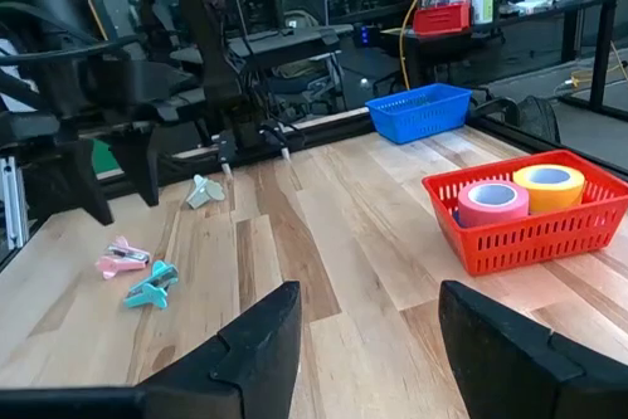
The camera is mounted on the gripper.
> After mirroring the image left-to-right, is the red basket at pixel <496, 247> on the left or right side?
left
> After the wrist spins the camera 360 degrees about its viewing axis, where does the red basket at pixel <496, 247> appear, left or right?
right
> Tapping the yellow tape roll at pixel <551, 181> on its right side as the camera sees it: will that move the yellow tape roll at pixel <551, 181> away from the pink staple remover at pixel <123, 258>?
no
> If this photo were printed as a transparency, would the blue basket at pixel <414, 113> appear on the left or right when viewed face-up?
right
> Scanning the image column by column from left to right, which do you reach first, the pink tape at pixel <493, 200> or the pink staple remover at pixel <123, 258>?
the pink staple remover
